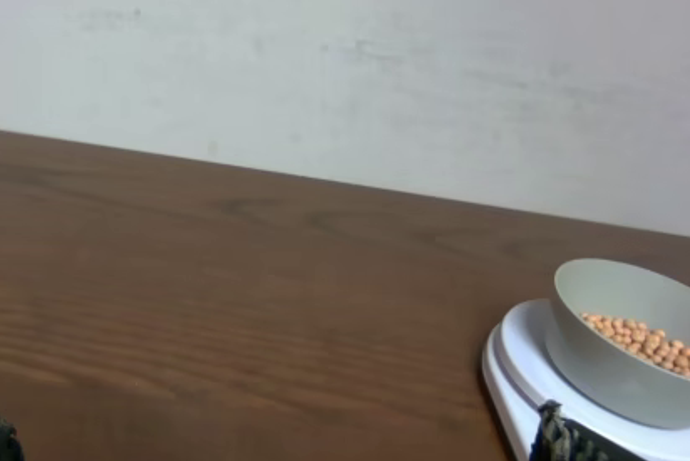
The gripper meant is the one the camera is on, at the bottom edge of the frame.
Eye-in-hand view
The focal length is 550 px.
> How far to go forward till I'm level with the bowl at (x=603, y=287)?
Around 24.9 cm
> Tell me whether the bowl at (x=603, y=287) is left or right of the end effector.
Right
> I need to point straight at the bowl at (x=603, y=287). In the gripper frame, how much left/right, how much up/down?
21.9 cm to the right / 10.8 cm down
